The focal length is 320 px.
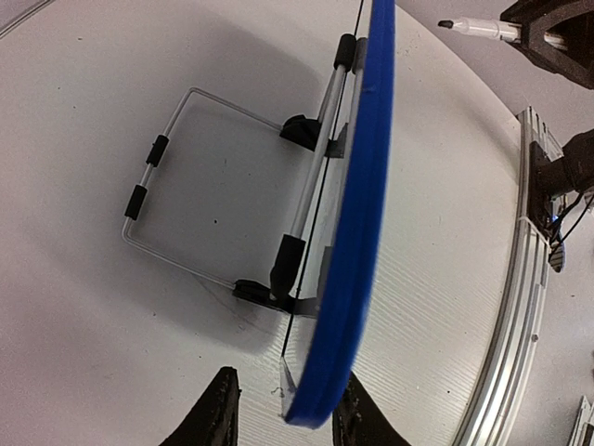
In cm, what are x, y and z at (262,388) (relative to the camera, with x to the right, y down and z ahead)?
(-2.2, 13.9, 23.0)

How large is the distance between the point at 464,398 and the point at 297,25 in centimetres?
51.2

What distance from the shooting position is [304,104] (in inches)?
12.98

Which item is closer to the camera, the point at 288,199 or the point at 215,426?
the point at 215,426

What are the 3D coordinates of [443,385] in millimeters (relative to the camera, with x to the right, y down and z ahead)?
(168, 182, 283)

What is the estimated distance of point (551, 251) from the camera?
1.365 ft

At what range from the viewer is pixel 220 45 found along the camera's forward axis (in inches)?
12.58

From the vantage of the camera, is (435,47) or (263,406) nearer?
(263,406)

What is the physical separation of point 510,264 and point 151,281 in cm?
45.3

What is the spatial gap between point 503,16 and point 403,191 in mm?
230

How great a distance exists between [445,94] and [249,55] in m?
0.31

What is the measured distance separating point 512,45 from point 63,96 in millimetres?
365

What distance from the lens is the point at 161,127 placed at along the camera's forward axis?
0.882 feet

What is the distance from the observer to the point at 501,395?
0.962 ft

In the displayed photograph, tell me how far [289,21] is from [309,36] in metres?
0.04

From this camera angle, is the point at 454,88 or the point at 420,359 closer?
the point at 420,359

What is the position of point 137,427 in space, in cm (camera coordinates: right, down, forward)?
(-11.7, 16.3, 18.8)

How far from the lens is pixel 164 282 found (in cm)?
23.2

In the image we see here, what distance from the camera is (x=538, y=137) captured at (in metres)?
0.51

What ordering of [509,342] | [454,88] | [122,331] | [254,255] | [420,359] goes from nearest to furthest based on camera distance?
[122,331] < [254,255] < [420,359] < [509,342] < [454,88]

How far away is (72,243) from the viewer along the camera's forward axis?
214 millimetres

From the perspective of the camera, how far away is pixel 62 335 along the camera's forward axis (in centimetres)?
19.1

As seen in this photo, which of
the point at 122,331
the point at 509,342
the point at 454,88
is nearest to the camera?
the point at 122,331
